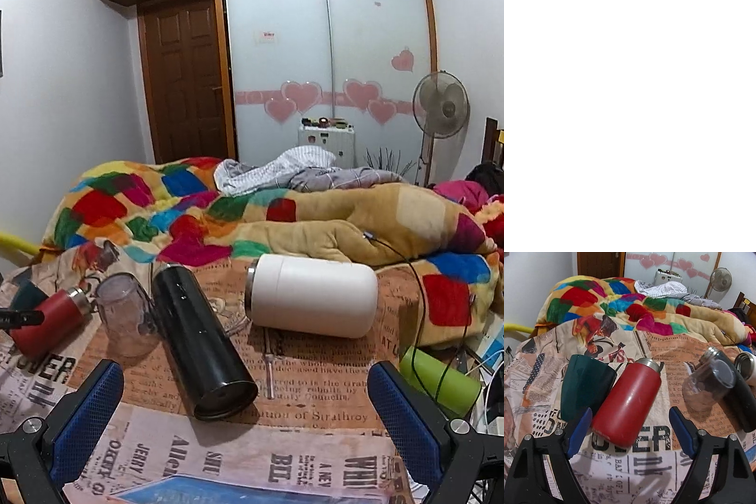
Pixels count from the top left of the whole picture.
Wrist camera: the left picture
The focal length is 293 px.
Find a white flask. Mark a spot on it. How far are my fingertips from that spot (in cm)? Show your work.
Where the fingertips would meet: at (244, 362), depth ≈ 12.9 cm
White flask: at (313, 301), depth ≈ 29.0 cm
Forward = object depth - fingertip depth = 29.0 - 12.9 = 16.1 cm
Right of the fingertips ≈ 7.1 cm
Down from the fingertips ≈ -1.7 cm
Straight-line distance = sqrt(forward^2 + right^2 + down^2) = sqrt(16.1^2 + 7.1^2 + (-1.7)^2) = 17.7 cm
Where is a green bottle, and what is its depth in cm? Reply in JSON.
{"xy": [440, 381], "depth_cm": 37.5}
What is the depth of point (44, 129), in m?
1.312
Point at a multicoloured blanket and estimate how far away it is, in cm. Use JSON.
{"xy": [204, 216], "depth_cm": 80.8}
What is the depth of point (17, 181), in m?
1.177
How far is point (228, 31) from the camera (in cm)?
149.5
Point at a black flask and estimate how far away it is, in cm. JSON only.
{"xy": [204, 344], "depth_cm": 26.6}
